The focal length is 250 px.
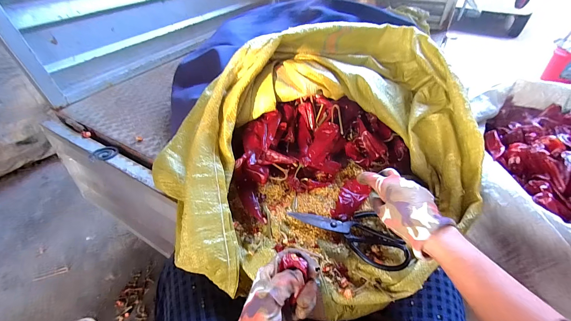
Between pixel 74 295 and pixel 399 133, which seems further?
pixel 74 295

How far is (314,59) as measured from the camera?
1.588ft

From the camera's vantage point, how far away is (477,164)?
0.42 metres

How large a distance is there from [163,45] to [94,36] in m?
0.24

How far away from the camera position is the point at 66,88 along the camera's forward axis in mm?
810

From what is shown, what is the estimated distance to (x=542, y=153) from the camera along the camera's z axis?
49.5 cm

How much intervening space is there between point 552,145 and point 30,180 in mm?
2517

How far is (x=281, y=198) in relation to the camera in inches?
18.34

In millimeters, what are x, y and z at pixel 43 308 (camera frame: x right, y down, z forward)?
(-948, 583, 979)

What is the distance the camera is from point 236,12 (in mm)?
1308

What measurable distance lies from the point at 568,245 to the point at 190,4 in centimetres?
133.4

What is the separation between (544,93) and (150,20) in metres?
1.24

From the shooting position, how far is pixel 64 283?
103.8cm

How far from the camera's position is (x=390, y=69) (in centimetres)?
54.8

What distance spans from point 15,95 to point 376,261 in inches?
76.58

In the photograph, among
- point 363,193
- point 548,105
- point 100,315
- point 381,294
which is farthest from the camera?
point 100,315

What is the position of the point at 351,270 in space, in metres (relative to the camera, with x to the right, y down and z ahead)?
(0.101, 0.169, 0.382)

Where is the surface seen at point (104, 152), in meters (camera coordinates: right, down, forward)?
(-0.468, -0.020, 0.644)

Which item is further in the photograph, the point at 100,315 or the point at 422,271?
the point at 100,315

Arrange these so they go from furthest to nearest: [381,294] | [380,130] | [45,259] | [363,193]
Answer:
[45,259], [380,130], [363,193], [381,294]

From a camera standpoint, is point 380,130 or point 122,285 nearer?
point 380,130

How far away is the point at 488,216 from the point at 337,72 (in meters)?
0.38

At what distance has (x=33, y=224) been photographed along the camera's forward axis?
54.09 inches
